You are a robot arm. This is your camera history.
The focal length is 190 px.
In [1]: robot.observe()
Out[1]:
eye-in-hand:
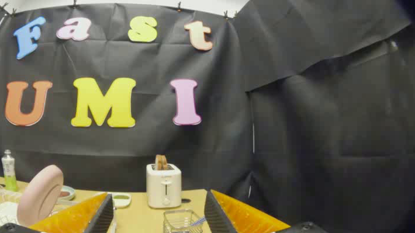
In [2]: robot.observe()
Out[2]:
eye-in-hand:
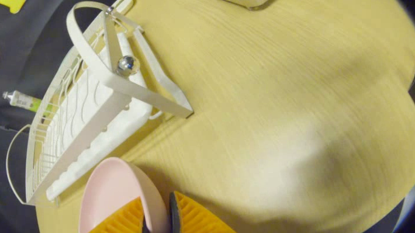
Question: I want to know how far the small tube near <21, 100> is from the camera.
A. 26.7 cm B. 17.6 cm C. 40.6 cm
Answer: C

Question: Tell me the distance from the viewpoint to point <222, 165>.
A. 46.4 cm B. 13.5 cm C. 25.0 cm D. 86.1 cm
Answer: B

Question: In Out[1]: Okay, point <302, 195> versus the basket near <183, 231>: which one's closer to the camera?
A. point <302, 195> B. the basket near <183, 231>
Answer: B

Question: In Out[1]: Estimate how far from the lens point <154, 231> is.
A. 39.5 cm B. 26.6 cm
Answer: A

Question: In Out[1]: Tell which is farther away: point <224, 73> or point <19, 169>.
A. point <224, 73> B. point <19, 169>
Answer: A

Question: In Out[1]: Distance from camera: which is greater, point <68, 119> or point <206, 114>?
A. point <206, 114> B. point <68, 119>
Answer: A

